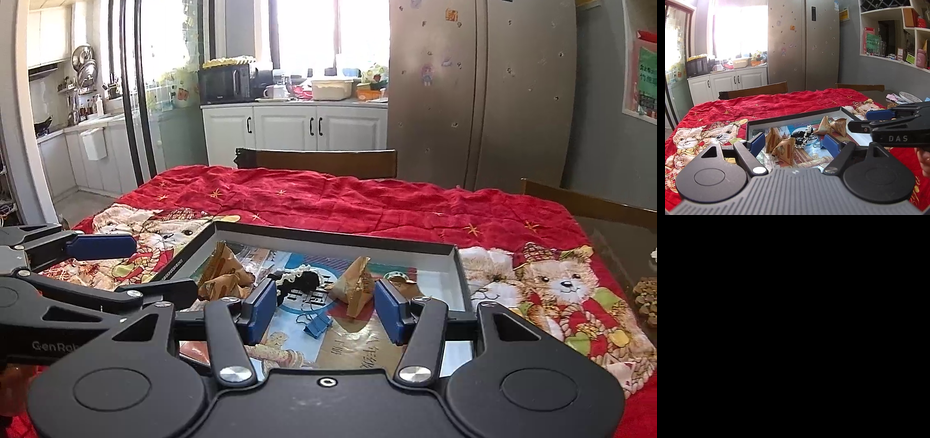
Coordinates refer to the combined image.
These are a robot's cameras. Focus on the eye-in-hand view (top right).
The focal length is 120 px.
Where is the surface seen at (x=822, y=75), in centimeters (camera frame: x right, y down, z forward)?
(33.7, -38.1, 152.7)

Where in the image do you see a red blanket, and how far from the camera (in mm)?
(781, 101), 559 mm

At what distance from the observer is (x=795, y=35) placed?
1.26 metres

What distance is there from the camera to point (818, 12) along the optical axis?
118.6cm

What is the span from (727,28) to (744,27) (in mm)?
319

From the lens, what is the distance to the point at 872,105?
0.51m

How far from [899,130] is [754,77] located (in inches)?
70.37

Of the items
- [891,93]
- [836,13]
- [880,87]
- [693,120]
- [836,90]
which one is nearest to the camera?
[693,120]

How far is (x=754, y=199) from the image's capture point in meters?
0.04

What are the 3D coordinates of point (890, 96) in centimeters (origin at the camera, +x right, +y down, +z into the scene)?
(62.1, -5.5, 63.8)

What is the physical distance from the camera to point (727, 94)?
0.69m

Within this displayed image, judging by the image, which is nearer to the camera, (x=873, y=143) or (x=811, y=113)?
(x=873, y=143)

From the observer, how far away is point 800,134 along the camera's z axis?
310 millimetres

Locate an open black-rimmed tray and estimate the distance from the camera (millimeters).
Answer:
[791,116], 372 millimeters

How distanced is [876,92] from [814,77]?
0.88 meters

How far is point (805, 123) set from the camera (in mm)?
381

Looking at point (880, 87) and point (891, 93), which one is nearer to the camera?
point (891, 93)

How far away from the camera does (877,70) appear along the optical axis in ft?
3.27

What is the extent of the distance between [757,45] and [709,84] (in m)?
1.03
